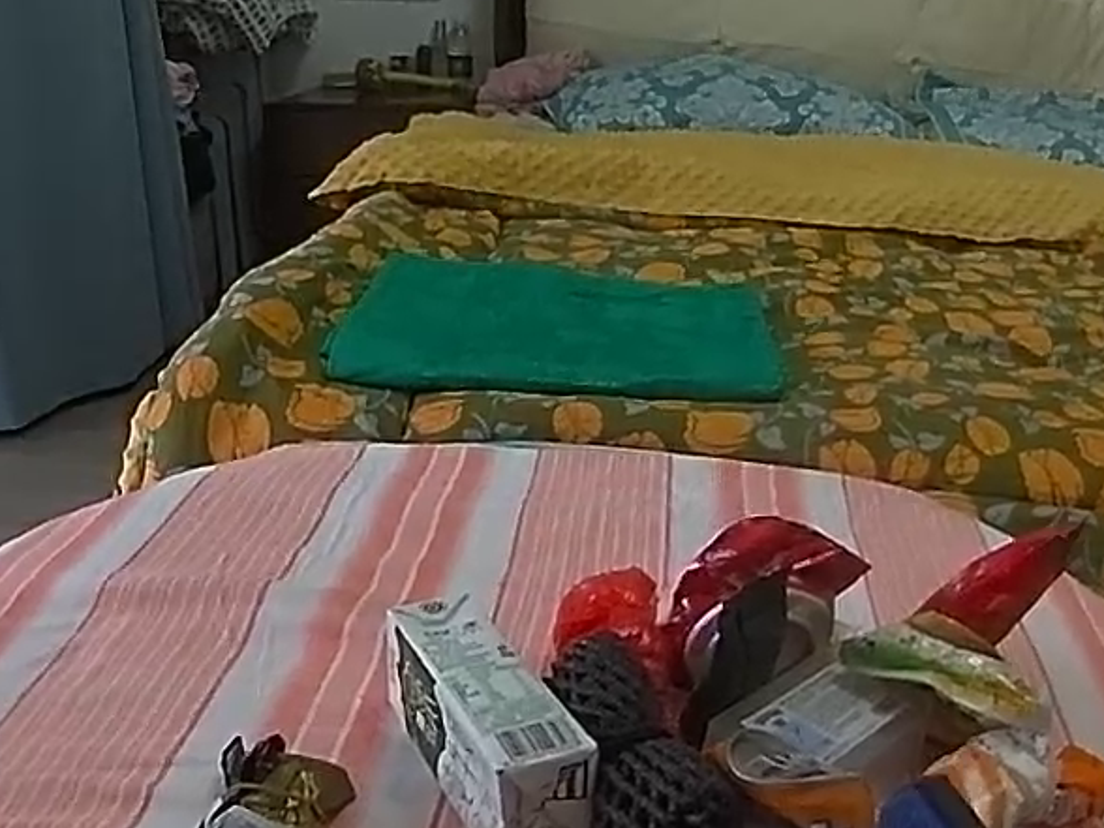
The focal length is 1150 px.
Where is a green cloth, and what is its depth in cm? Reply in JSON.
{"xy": [432, 325], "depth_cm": 89.2}
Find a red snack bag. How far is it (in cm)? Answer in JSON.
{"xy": [1007, 579], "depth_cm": 43.7}
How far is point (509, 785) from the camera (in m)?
0.377
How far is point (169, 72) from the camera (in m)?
2.229
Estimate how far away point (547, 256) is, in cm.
113.3
